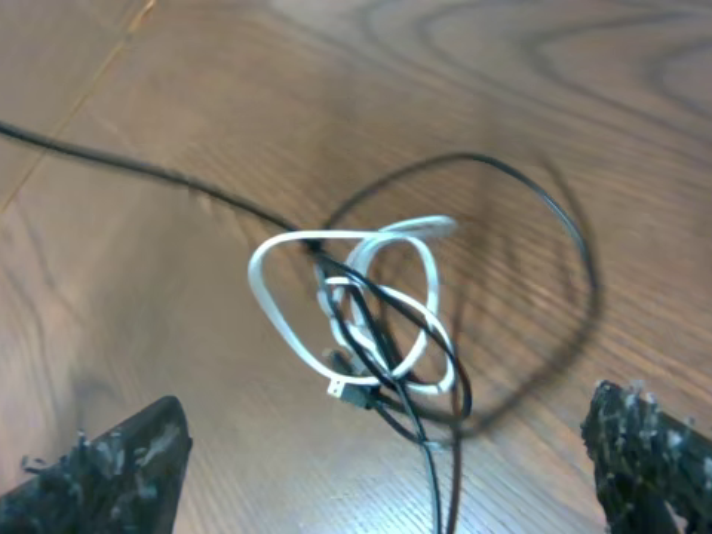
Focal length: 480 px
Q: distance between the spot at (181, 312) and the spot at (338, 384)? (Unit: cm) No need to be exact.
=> 20 centimetres.
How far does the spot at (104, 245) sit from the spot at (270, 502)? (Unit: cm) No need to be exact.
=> 40 centimetres.
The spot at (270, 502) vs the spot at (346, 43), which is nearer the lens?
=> The spot at (270, 502).
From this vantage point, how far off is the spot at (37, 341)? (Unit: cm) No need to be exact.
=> 58 centimetres.
